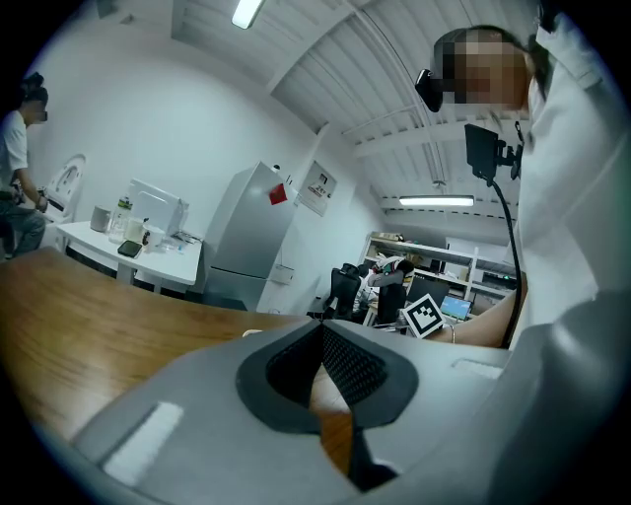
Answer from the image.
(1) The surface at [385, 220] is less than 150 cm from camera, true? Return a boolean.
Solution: false
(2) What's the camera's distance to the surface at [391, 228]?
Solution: It's about 358 cm away.
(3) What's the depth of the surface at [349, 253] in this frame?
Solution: Estimated at 279 cm.
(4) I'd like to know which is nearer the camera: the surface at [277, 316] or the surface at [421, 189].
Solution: The nearer one is the surface at [277, 316].
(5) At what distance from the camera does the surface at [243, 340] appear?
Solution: Around 7 cm.
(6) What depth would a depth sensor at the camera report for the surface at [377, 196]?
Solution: Somewhere near 317 cm.
